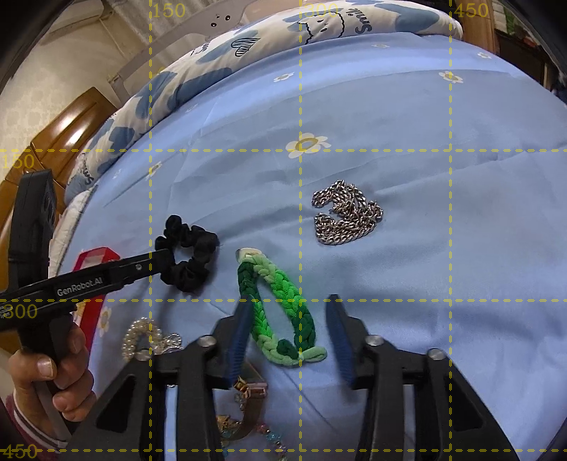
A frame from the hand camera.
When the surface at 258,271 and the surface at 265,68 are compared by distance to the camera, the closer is the surface at 258,271.
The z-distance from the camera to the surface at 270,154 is 23 cm.
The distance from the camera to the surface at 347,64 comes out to 32 cm.
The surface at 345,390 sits 9 cm from the camera.
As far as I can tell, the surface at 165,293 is 18 cm from the camera.
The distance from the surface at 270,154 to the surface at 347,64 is 32 cm.
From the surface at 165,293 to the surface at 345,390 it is 17 cm.
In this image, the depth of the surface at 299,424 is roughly 9 cm.
